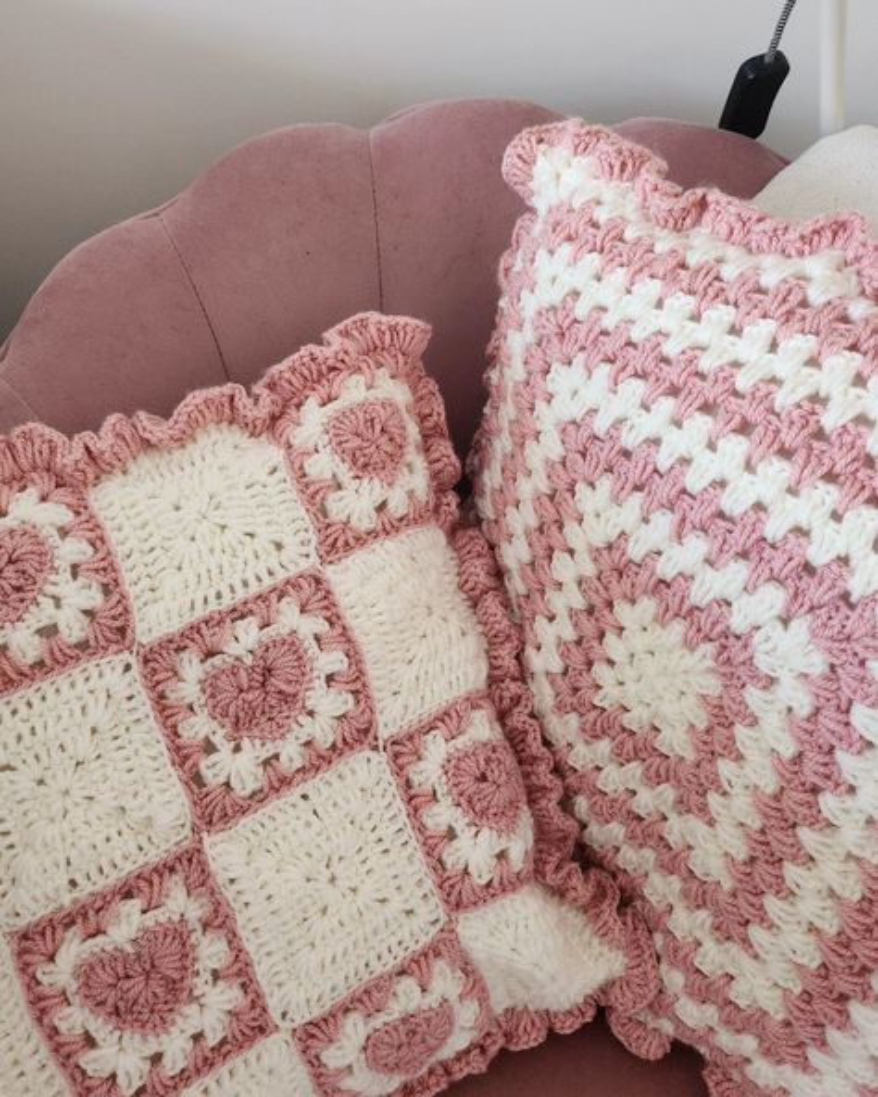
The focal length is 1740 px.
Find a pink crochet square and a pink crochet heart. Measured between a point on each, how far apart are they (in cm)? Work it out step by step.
Pink crochet square: pixel (143, 983), depth ~ 82.2 cm
Pink crochet heart: pixel (141, 979), depth ~ 82.2 cm
Offset in the image plane ~ 0.2 cm
Depth offset = 82.2 - 82.2 = 0.0 cm
Straight-line distance = sqrt(offset in the image plane**2 + depth offset**2) = sqrt(0.2**2 + 0.0**2) = 0.2 cm
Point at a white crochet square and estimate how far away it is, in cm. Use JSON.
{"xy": [326, 886], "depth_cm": 85.5}
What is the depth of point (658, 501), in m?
0.84
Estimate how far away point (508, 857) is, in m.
0.89
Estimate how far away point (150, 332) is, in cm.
90.2
